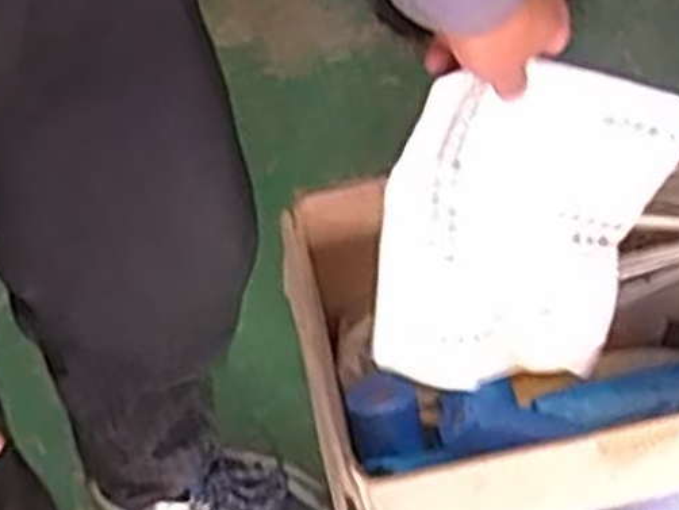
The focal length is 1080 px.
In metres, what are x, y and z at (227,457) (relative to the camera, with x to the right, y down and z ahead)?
(-0.112, 0.205, 1.107)

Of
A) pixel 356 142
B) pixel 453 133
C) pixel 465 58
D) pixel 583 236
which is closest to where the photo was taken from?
pixel 465 58

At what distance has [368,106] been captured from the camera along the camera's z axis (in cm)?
143.9

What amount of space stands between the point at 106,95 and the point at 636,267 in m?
0.493

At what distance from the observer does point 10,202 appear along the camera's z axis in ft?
2.226

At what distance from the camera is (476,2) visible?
1.984 ft

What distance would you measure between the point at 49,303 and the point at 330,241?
1.031ft

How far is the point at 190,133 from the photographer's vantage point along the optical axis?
68.4cm

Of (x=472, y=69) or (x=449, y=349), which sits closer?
(x=472, y=69)

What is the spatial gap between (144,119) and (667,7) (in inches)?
40.68

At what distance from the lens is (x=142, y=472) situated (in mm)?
986

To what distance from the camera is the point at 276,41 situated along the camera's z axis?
1539 mm

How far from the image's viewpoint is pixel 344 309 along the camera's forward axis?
1.089 meters

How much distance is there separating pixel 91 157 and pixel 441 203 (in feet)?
0.827

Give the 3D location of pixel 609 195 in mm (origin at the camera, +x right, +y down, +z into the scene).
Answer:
(205, -45, 804)

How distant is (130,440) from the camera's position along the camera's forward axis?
0.942 metres

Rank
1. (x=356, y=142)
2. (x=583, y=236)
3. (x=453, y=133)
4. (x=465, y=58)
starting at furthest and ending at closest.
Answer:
1. (x=356, y=142)
2. (x=583, y=236)
3. (x=453, y=133)
4. (x=465, y=58)

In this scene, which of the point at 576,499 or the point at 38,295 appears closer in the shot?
the point at 38,295

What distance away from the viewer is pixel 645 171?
782mm

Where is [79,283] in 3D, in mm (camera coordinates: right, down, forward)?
(-174, 19, 742)

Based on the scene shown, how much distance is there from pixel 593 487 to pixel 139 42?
1.735ft

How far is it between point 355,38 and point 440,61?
2.655 ft

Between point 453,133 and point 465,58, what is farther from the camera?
point 453,133
